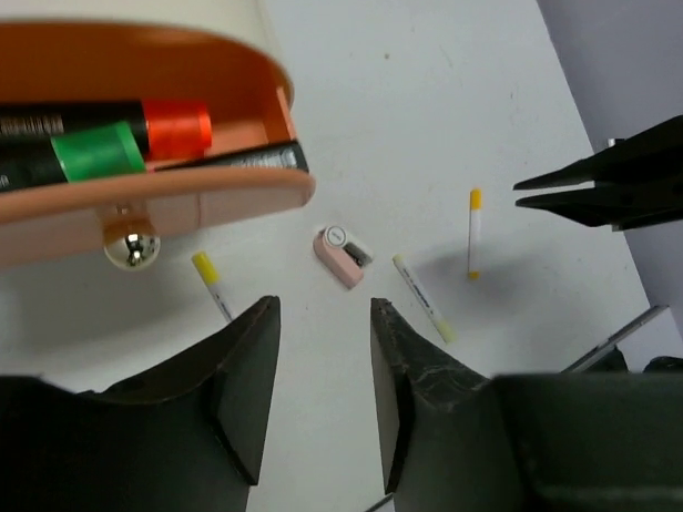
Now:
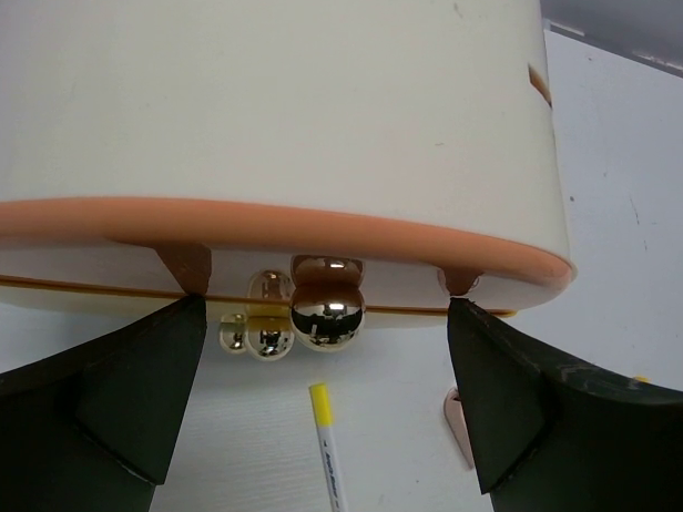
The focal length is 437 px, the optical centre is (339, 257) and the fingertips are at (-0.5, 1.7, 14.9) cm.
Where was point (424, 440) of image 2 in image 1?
[303, 276]
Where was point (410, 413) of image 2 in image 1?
[286, 258]
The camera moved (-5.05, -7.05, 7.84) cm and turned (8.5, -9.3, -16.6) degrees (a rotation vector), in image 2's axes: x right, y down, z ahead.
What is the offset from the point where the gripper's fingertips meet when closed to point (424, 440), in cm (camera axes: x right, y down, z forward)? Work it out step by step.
Match in image 1: (303, 276)
Lens distortion: small
Corrected for the turn = (303, 276) rotated by (-8.5, 9.3, 16.6) degrees = (360, 340)
Shift in y = 340 − 440 = -100 px
Pixels from centre = 340 − 257 = 83 px
Depth = (focal length × move down − pixels from centre × move ahead) ÷ shift = (437 × (-7.05) − 83 × 7.84) ÷ (-100) = (-3080.85 − 650.72) ÷ (-100) = -3731.57 ÷ (-100) = 37.3 cm
Right of the camera = (x − centre x) × depth ÷ focal length = (424 − 339) × 37.3 ÷ 437 = 7.3 cm
Down from the camera = (y − centre y) × depth ÷ focal length = (440 − 257) × 37.3 ÷ 437 = 15.6 cm
From the fingertips = (right, down, depth) − fingertips = (7.3, 15.6, 37.3) − (-0.5, 1.7, 14.9) = (7.8, 13.9, 22.4) cm
Would closing now pinch that exact spot? no
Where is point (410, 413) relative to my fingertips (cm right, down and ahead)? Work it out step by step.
Match in image 1: (286, 258)
Lens distortion: small
Corrected for the turn = (286, 258) rotated by (-8.5, 9.3, 16.6) degrees = (349, 317)
Shift in y = 317 − 413 = -96 px
Pixels from centre = 317 − 257 = 60 px
Depth = (focal length × move down − pixels from centre × move ahead) ÷ shift = (437 × (-7.05) − 60 × 7.84) ÷ (-96) = (-3080.85 − 470.4) ÷ (-96) = -3551.25 ÷ (-96) = 37.0 cm
Right of the camera = (x − centre x) × depth ÷ focal length = (410 − 339) × 37.0 ÷ 437 = 6.0 cm
Down from the camera = (y − centre y) × depth ÷ focal length = (413 − 257) × 37.0 ÷ 437 = 13.2 cm
From the fingertips = (right, down, depth) − fingertips = (6.0, 13.2, 37.0) − (-0.5, 1.7, 14.9) = (6.5, 11.5, 22.1) cm
Would closing now pinch that exact spot? no
